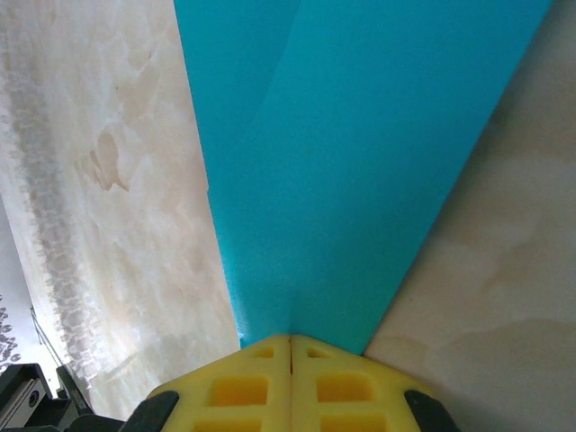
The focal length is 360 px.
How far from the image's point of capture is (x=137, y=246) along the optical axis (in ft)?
0.53

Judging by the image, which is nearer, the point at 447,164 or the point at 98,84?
the point at 447,164

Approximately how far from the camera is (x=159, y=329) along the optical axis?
0.17m

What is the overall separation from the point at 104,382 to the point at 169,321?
20.6cm

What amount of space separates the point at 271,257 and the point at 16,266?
0.71 metres

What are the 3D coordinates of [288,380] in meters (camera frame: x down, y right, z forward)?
(0.031, 0.000, 0.068)

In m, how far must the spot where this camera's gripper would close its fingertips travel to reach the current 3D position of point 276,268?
0.02

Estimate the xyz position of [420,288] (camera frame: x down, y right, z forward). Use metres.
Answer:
(0.012, 0.024, 0.064)

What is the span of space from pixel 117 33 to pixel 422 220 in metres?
0.13

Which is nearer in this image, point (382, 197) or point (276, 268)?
point (382, 197)

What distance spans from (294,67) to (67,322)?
0.40m

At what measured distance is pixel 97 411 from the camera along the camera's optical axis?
1.214ft

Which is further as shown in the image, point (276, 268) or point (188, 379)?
point (276, 268)

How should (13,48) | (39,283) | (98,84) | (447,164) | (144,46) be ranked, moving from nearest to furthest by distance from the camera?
(447,164)
(144,46)
(98,84)
(13,48)
(39,283)

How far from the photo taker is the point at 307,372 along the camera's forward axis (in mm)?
71

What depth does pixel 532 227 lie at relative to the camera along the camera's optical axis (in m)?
0.05

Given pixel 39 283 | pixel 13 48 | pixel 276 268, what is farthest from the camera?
pixel 39 283

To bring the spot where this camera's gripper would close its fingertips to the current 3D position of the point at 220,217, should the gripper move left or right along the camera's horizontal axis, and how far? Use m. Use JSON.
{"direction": "left", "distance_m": 0.020}

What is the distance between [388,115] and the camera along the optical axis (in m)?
0.06

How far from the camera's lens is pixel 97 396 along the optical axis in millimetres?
348

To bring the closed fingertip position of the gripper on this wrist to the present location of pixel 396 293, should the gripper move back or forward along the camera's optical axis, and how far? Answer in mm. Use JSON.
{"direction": "back", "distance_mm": 26}

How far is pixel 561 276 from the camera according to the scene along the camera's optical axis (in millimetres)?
48

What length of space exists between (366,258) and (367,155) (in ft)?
0.07

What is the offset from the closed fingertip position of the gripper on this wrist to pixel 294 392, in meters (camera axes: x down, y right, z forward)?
(-0.004, 0.001, -0.030)

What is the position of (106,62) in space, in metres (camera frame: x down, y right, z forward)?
(-0.062, -0.072, 0.138)

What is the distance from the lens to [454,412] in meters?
0.07
